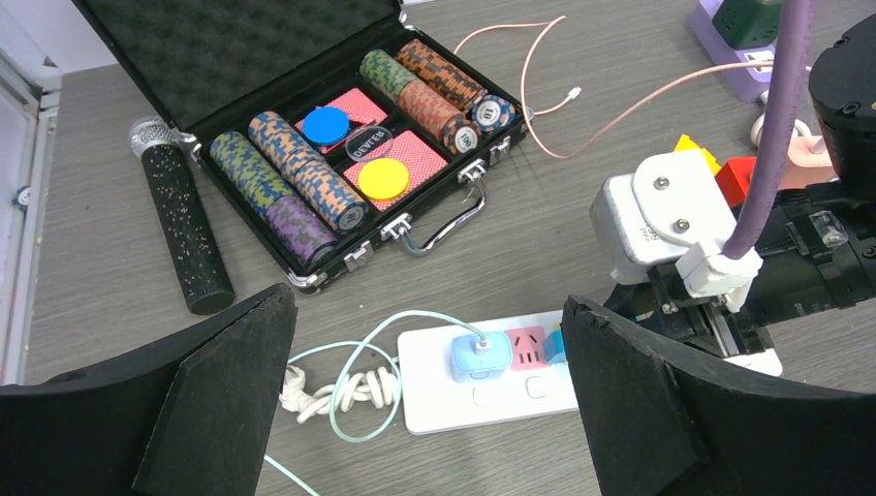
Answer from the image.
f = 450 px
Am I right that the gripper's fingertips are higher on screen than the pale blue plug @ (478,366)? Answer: yes
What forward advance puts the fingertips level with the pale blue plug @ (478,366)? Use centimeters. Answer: 5.4 centimeters
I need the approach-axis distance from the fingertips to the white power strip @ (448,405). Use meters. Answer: 0.044 meters
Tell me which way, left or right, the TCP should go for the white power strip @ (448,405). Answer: right
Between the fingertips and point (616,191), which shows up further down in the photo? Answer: the fingertips
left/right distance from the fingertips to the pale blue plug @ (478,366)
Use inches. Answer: right: 1.2 inches
